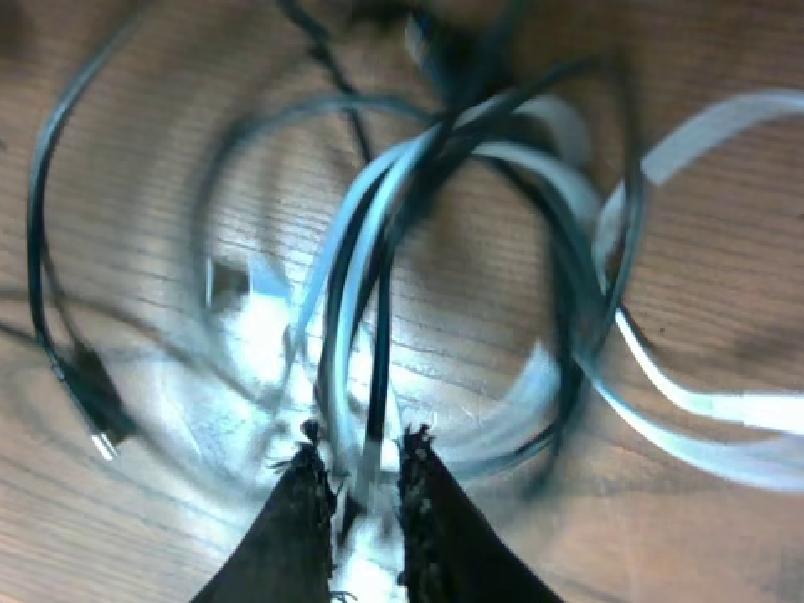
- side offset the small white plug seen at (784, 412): Right 151 millimetres.
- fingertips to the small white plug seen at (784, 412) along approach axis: 82 millimetres.
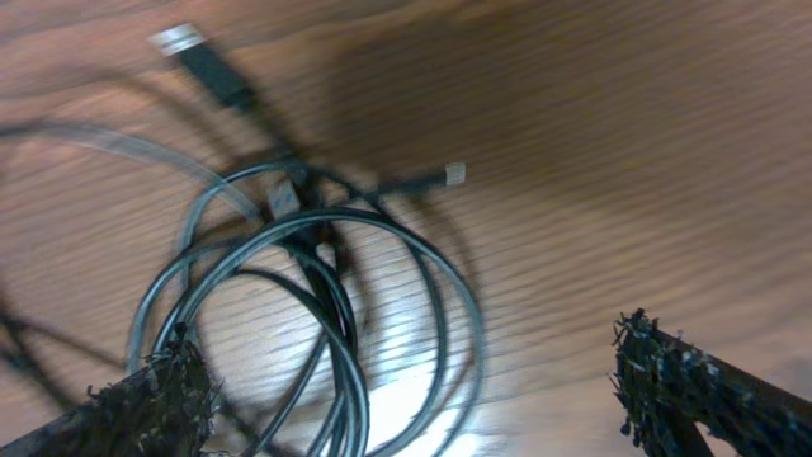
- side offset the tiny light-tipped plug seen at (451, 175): Right 20 millimetres.
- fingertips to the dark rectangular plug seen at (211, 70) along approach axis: 111 millimetres.
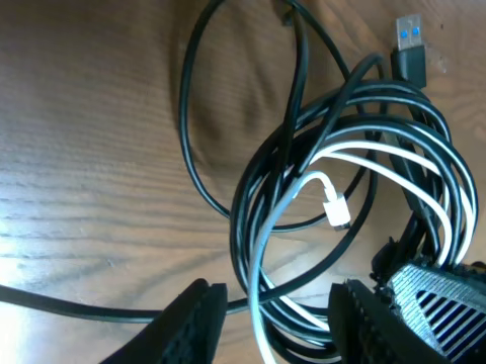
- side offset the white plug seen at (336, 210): Right 28 millimetres.
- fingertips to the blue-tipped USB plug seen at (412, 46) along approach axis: 267 millimetres.
